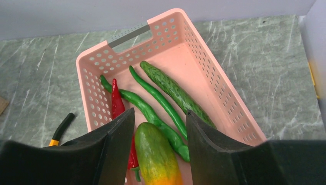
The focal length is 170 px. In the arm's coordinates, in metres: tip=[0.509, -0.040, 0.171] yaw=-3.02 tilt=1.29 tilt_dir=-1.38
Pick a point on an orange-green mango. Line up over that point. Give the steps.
Orange-green mango: pixel (157, 156)
Spot straight below the gripper: (180, 135)
Gap right in the picture ≈ -0.027 m
Gap up in the picture ≈ -0.032 m
Picture right, in the arm's axes = (cos(yaw), sin(yaw)) = (cos(-3.02), sin(-3.02)) = (-0.993, -0.121)
Picture up, in the arm's axes = (-sin(yaw), cos(yaw)) = (0.121, -0.993)
Move = gap right * picture right + gap up * picture up = -0.027 * (-0.993, -0.121) + (-0.032) * (0.121, -0.993) = (0.023, 0.035) m
New position = tip + move = (0.509, -0.040) + (0.023, 0.035) = (0.532, -0.005) m
Distance to move = sqrt(0.023^2 + 0.035^2) = 0.042 m
Lined up already (within 0.02 m)? 0.042 >= 0.02, so no
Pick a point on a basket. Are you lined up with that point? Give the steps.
Basket: pixel (226, 92)
Spot straight below the gripper: (180, 135)
Gap right in the picture ≈ 0.074 m
Gap up in the picture ≈ 0.050 m
Picture right, in the arm's axes = (cos(yaw), sin(yaw)) = (cos(-3.02), sin(-3.02)) = (-0.993, -0.121)
Picture up, in the arm's axes = (-sin(yaw), cos(yaw)) = (0.121, -0.993)
Move = gap right * picture right + gap up * picture up = 0.074 * (-0.993, -0.121) + 0.050 * (0.121, -0.993) = (-0.067, -0.059) m
New position = tip + move = (0.509, -0.040) + (-0.067, -0.059) = (0.442, -0.099) m
Distance to move = sqrt((-0.067)^2 + (-0.059)^2) = 0.089 m
Lined up (within 0.02 m)? 0.089 >= 0.02, so no
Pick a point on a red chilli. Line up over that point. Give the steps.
Red chilli: pixel (116, 102)
Spot straight below the gripper: (180, 135)
Gap right in the picture ≈ -0.116 m
Gap up in the picture ≈ 0.063 m
Picture right, in the arm's axes = (cos(yaw), sin(yaw)) = (cos(-3.02), sin(-3.02)) = (-0.993, -0.121)
Picture up, in the arm's axes = (-sin(yaw), cos(yaw)) = (0.121, -0.993)
Move = gap right * picture right + gap up * picture up = -0.116 * (-0.993, -0.121) + 0.063 * (0.121, -0.993) = (0.123, -0.049) m
New position = tip + move = (0.509, -0.040) + (0.123, -0.049) = (0.632, -0.089) m
Distance to move = sqrt(0.123^2 + (-0.049)^2) = 0.132 m
Lined up already (within 0.02 m)? 0.132 >= 0.02, so no
